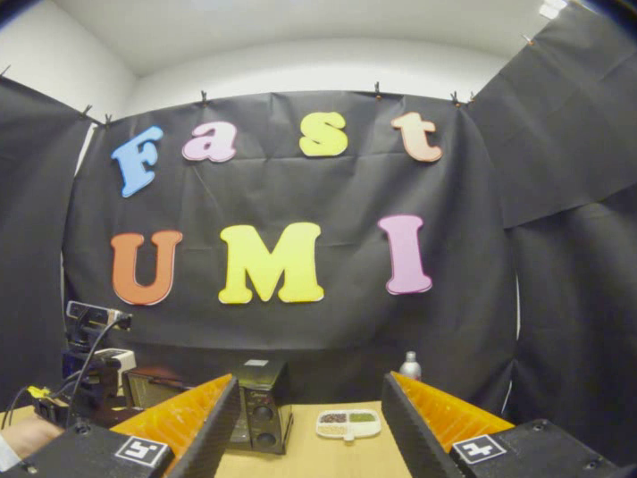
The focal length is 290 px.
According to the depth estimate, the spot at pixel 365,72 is 142 cm from the camera.
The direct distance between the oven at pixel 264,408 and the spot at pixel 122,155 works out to 120 cm.
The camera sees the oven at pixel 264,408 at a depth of 43 cm.
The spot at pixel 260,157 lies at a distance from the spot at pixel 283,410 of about 92 cm.
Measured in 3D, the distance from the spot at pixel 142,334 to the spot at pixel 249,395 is 68 cm.
